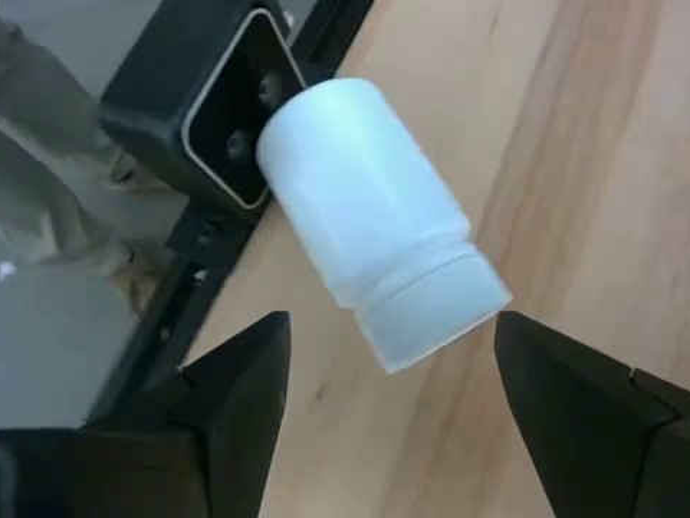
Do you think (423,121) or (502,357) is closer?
(502,357)

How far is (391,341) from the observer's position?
104 millimetres

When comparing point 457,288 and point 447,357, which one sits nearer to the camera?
point 457,288

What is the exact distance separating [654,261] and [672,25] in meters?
0.08

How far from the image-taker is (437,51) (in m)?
0.16

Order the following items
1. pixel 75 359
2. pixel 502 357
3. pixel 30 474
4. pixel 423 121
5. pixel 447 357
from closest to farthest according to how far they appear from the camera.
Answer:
pixel 30 474 < pixel 502 357 < pixel 447 357 < pixel 423 121 < pixel 75 359

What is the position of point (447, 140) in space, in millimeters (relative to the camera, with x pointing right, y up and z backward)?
(34, 39, -153)

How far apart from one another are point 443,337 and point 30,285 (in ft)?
3.73

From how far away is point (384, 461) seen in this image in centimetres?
12.9

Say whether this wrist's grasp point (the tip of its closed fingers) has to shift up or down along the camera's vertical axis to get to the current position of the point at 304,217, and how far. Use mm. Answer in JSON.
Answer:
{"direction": "up", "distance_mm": 29}

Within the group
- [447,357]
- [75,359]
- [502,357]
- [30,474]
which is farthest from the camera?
[75,359]

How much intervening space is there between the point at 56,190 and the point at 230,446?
91.5cm

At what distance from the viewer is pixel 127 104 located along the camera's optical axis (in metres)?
0.11

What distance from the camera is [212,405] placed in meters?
0.07

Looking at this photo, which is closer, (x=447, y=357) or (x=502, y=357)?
(x=502, y=357)

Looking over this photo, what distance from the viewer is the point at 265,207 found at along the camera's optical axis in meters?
0.15

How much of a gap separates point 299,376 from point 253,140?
0.226 ft

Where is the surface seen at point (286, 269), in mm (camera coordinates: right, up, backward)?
(-18, -3, -149)

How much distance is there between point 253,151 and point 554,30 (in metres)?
0.11

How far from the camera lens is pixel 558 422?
0.258 ft

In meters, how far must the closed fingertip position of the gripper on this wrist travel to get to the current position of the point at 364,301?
0.01

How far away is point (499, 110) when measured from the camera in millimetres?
153

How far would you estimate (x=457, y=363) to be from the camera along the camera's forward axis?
13.3 cm

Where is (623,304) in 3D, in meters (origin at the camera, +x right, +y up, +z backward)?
(0.079, -0.013, -0.130)

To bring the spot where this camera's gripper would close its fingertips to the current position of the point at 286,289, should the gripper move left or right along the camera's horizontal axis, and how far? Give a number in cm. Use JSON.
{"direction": "left", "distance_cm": 3.2}

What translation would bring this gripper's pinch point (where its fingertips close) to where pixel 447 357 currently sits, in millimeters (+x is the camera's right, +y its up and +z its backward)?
(16, -10, -25)

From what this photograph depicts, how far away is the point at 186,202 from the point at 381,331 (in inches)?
3.45
